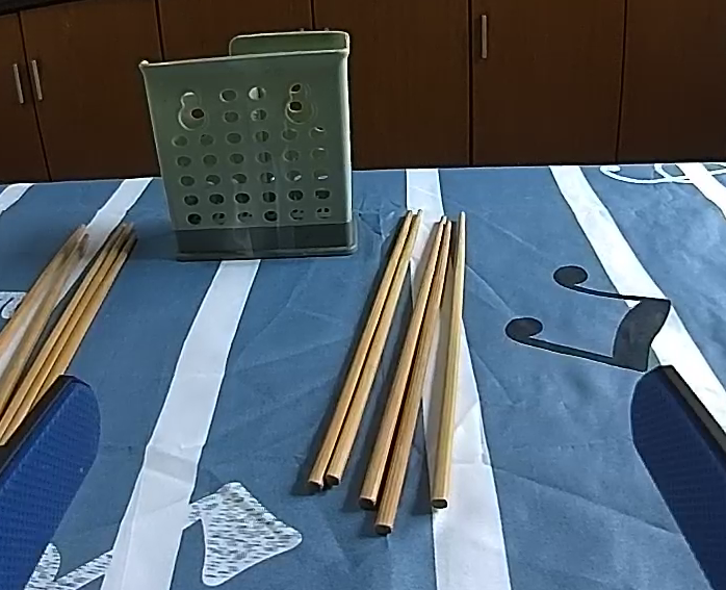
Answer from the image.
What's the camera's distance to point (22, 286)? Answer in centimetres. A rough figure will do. Point (22, 286) sits 43 centimetres from the camera.
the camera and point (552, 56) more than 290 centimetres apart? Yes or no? No
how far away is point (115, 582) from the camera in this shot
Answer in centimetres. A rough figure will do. The estimated depth of point (115, 582) from the camera is 24 centimetres.
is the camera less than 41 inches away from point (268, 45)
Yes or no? Yes
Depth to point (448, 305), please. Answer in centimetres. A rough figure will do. Point (448, 305) is at a depth of 40 centimetres.
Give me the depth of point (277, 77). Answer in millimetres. Point (277, 77) has a depth from the camera of 383 millimetres.
